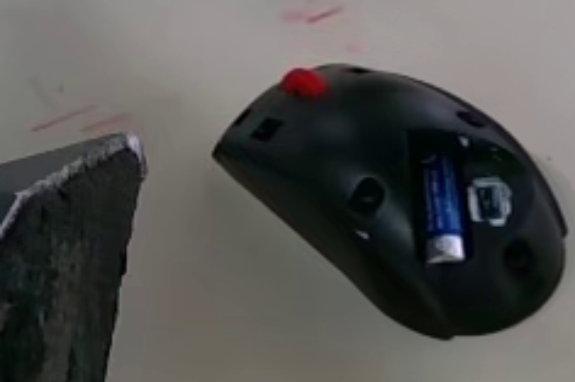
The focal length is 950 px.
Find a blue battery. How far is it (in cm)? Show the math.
Location: (442, 191)
Edges: (439, 154), (445, 261)
Size in the image = √((445 − 439)² + (261 − 154)²) = 107 px
Physical size ≈ 2.9 cm
Distance from the camera = focal length × physical size / size in the image = 950 × 2.9 / 107 = 25.7 cm
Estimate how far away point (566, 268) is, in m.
0.26
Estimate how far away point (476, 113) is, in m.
0.27
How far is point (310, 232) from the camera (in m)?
0.26
